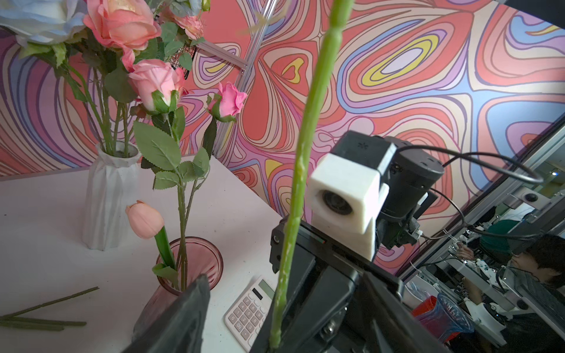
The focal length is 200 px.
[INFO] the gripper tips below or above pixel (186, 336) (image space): above
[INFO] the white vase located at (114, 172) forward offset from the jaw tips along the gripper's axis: 0.282 m
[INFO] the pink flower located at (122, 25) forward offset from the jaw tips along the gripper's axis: 0.210 m
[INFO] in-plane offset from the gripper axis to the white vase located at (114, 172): 0.321 m left and 0.080 m down
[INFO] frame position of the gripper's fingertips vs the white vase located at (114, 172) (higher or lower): lower
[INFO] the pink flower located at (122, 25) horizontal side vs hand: left
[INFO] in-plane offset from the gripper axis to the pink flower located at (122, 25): 0.180 m left and 0.128 m up
